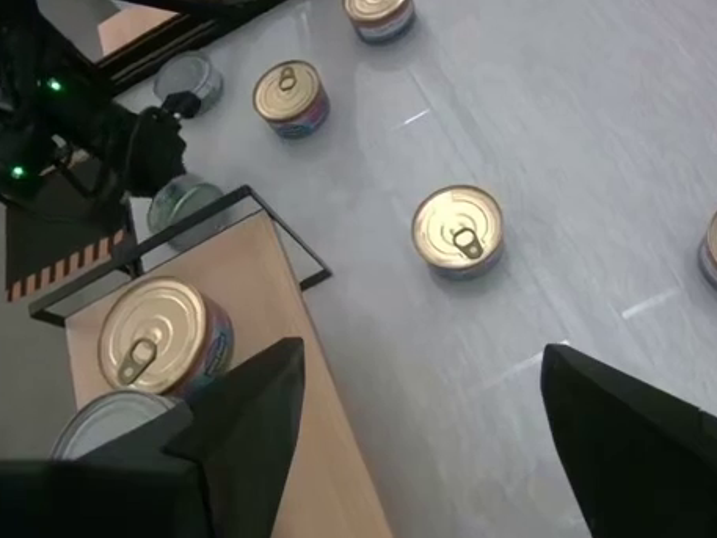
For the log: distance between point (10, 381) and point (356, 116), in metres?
1.753 metres.
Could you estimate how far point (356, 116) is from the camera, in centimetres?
61.2 centimetres.
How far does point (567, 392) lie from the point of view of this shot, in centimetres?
9.2 centimetres.
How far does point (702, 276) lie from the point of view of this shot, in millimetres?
425 millimetres.
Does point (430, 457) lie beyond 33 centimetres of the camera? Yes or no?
Yes.
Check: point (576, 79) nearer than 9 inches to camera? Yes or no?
No.
